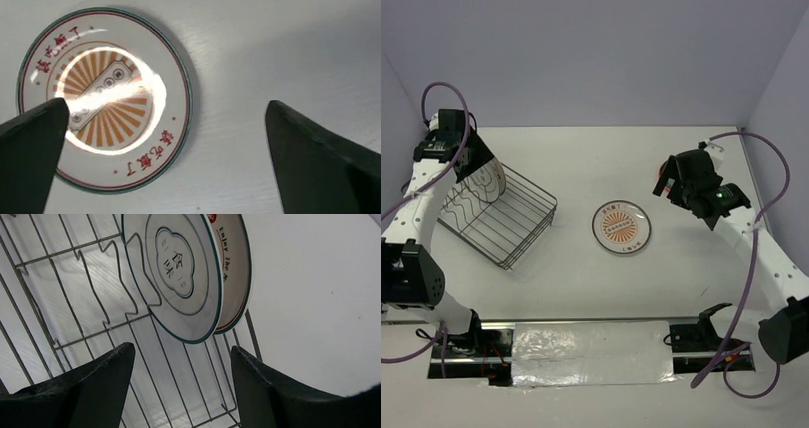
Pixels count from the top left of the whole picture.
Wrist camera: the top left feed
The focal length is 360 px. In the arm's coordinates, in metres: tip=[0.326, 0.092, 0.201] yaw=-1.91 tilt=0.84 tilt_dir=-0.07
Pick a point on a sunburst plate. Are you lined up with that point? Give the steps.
Sunburst plate: at (107, 97)
Spot straight below the gripper: (231, 69)
Error right in the image ≈ -0.122 m
Error up in the image ≈ -0.031 m
Image right, in the arm's axes = (cos(yaw), sin(yaw)) = (cos(-1.91), sin(-1.91)) = (-0.333, -0.943)
Image up, in the arm's axes = (-sin(yaw), cos(yaw)) = (0.943, -0.333)
Move = error right × image right + error up × image up = -0.122 × (-0.333, -0.943) + (-0.031) × (0.943, -0.333) = (0.011, 0.125) m
New position = tip + move = (0.326, 0.092) + (0.011, 0.125) = (0.337, 0.217) m
Length of the move = √(0.011² + 0.125²) = 0.125 m
Lined up (within 0.02 m)? 0.125 ≥ 0.02, so no
